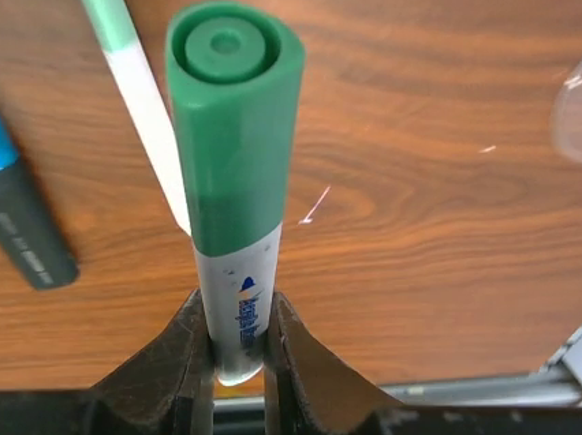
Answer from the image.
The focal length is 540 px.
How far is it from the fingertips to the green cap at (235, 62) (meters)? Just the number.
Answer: 0.095
